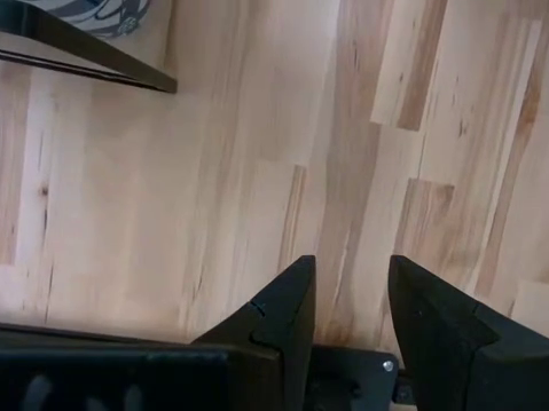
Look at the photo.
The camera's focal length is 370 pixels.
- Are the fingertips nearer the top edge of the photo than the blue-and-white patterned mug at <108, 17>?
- No.
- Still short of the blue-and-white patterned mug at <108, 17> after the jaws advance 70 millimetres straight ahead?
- Yes.
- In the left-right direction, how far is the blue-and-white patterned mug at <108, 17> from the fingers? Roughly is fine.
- 5 inches left.
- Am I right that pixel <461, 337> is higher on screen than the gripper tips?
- No.
